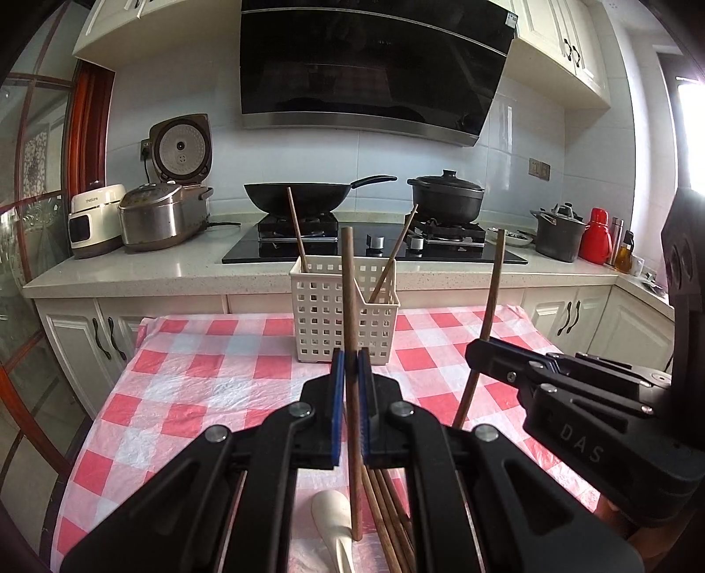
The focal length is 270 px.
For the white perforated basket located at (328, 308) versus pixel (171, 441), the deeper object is the white perforated basket located at (328, 308).
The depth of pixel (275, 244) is 66.2 centimeters.
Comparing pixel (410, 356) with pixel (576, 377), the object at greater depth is pixel (410, 356).
